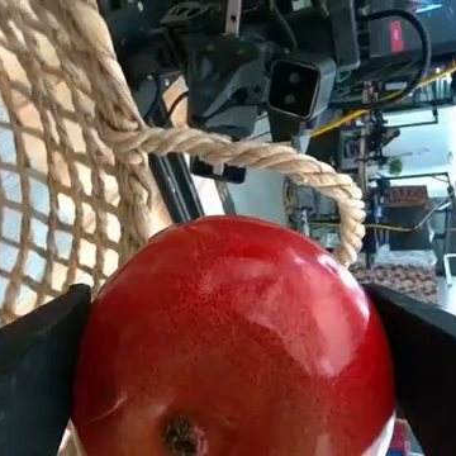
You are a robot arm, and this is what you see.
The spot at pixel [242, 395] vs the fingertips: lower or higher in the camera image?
lower
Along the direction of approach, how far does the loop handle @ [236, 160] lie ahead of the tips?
approx. 7.6 centimetres
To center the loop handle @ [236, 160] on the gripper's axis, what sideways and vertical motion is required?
0.6 centimetres right, then 2.3 centimetres up
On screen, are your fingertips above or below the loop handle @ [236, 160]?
below
